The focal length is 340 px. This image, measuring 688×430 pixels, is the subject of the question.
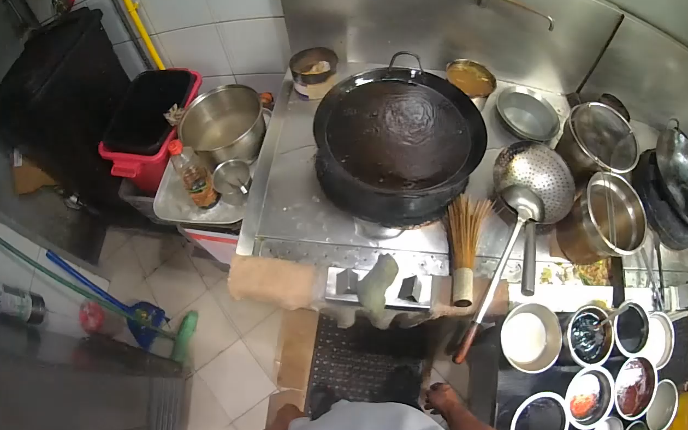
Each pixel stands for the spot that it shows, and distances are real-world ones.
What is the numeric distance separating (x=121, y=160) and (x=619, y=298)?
64.92 inches

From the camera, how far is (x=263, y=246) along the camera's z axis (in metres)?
0.88

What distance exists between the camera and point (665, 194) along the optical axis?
786 mm

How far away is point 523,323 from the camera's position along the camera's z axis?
2.268 ft

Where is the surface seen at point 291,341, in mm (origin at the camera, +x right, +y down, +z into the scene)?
(-247, 584, 1462)

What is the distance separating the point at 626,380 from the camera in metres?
0.55

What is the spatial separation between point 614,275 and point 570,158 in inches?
15.17

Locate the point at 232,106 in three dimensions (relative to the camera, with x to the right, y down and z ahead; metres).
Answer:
(-0.366, -0.358, 1.015)

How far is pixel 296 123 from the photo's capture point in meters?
1.05

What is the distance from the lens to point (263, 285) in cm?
77.7

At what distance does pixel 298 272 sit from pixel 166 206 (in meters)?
0.51

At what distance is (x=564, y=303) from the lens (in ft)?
2.43

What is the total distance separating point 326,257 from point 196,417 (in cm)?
107.3

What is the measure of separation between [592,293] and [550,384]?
0.32 metres

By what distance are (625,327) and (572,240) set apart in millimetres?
294

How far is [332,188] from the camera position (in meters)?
0.90

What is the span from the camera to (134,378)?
0.95 m

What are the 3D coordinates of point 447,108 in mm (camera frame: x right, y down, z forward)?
(288, -299, 876)
